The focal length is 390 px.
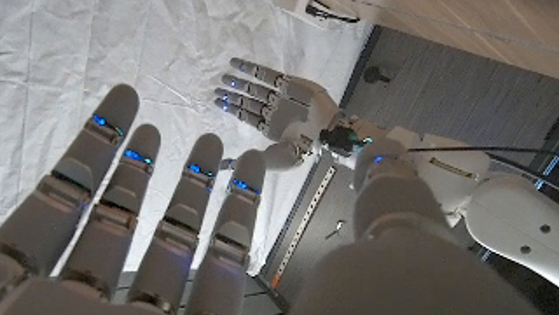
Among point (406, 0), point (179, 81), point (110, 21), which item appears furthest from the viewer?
point (179, 81)

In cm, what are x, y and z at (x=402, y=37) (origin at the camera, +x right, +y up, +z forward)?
(62.0, 57.1, 234.2)

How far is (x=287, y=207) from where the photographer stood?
4.846 feet

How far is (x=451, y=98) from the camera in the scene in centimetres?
218.9

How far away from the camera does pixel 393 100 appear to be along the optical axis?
2370 mm

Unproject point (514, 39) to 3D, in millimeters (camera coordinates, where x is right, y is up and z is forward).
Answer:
(332, 152, 677)

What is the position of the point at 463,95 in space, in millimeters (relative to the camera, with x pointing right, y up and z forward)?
(860, 258, 2158)

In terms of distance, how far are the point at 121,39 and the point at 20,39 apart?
206 mm

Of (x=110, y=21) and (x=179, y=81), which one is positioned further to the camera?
(x=179, y=81)

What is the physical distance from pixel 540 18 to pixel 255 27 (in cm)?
67.0

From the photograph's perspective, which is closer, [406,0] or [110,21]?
[406,0]

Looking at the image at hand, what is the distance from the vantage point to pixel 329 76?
4.386 feet

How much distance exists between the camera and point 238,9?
1013 millimetres

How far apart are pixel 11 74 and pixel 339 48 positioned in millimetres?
943

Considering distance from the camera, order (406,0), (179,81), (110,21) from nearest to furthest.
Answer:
(406,0) → (110,21) → (179,81)

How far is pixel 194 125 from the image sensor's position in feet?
3.452

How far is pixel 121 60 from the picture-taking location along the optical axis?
84.7 cm

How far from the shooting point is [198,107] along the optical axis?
103.7 cm

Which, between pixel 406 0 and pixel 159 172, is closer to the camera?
pixel 406 0

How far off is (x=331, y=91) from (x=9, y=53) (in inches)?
37.77

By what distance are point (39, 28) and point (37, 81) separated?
95 mm

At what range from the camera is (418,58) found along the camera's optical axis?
229.3cm

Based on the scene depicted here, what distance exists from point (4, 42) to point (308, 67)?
2.724 ft
